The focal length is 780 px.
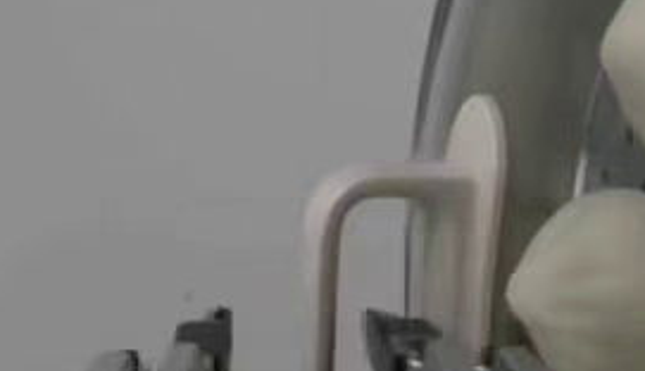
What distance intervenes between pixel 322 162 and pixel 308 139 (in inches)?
0.70

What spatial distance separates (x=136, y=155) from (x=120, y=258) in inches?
2.65

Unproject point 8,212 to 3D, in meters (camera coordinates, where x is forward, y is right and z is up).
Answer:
(0.486, -0.201, -0.018)

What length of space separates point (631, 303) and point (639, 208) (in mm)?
33

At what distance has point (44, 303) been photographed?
0.497 metres

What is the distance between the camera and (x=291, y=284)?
515 millimetres

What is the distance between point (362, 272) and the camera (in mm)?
522

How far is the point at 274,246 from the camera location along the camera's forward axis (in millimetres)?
510

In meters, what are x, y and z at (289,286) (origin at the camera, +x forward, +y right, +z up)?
(0.515, -0.023, -0.066)

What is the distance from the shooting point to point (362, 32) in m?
0.495

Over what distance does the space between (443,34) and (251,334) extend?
0.906 ft

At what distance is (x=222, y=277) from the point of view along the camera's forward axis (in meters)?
0.509

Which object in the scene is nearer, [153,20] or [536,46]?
[536,46]

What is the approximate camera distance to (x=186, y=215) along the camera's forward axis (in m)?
0.500

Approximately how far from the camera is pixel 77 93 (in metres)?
0.479

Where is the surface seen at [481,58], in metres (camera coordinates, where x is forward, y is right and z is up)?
(0.307, 0.061, 0.050)

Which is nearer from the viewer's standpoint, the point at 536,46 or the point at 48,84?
the point at 536,46

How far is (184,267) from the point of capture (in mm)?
505

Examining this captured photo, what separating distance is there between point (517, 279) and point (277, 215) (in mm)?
241

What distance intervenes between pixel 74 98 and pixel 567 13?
310mm
